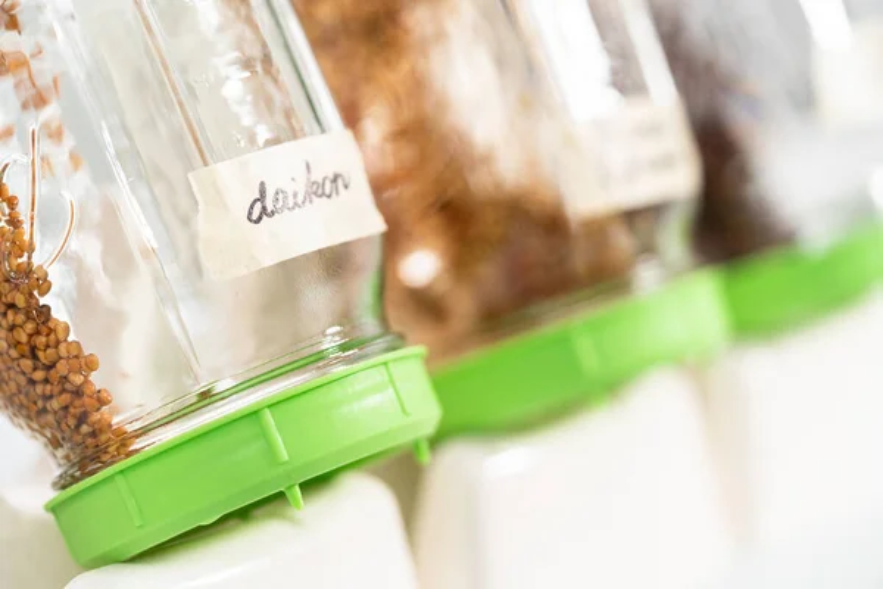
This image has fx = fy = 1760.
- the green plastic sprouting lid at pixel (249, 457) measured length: 9.0 centimetres
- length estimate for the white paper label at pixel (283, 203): 4.1 centimetres
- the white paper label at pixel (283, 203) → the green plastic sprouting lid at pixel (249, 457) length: 5.9 centimetres
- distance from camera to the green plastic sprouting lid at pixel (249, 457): 39.7 centimetres
